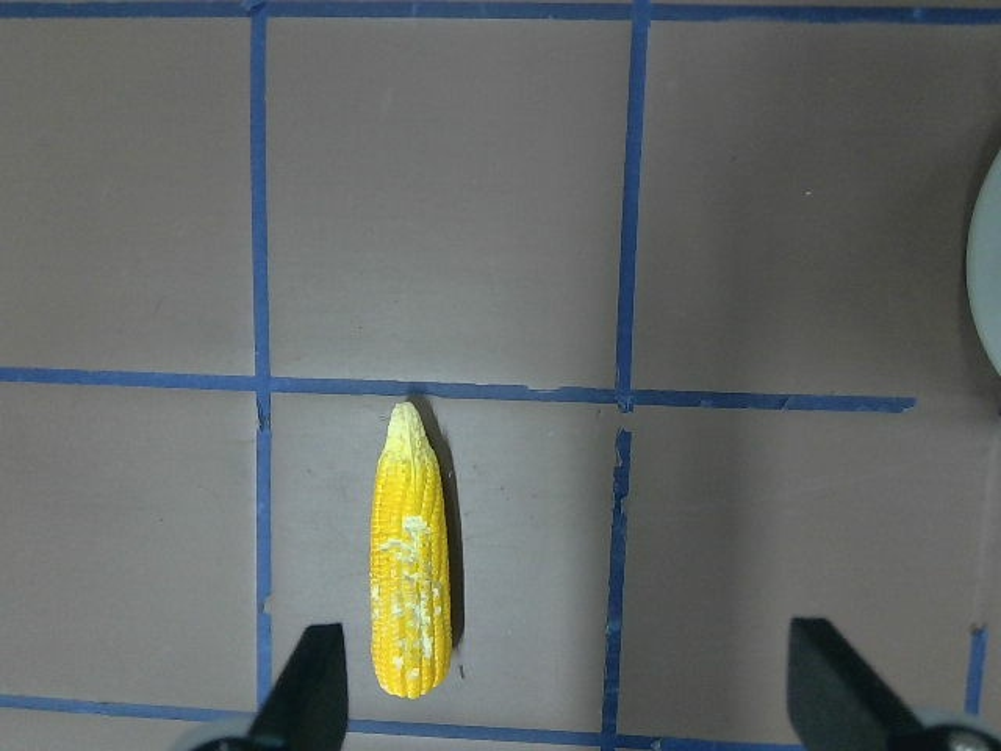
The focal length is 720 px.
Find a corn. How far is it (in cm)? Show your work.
Position in the image: (412, 556)
Opposite edges: (405, 402), (413, 698)
Size in pixels = sqrt((413 - 405)^2 + (698 - 402)^2) = 296 px
Physical size ≈ 18.8 cm
Depth = focal length * physical size / size in pixels = 720 * 18.8 / 296 = 45.7 cm
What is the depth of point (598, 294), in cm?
46.5
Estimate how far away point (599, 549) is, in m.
0.48
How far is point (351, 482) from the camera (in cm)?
48.9
